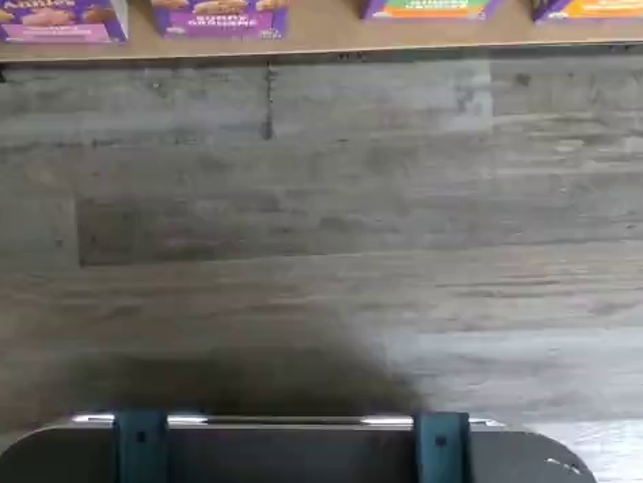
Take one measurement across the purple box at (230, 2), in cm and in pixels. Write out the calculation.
Real size ≈ 13.6 cm
Edges: (151, 2), (289, 2)
Apparent size = 289 − 151 = 138 px
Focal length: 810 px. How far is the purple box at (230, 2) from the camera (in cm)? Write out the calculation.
Depth = focal length × real size / apparent size = 810 × 13.6 / 138 = 79.8 cm
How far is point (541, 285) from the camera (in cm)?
97.7
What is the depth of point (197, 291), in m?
0.99
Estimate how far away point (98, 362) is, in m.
0.99
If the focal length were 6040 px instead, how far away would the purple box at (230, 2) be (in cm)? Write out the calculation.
Depth = focal length × real size / apparent size = 6040 × 13.6 / 138 = 595.2 cm
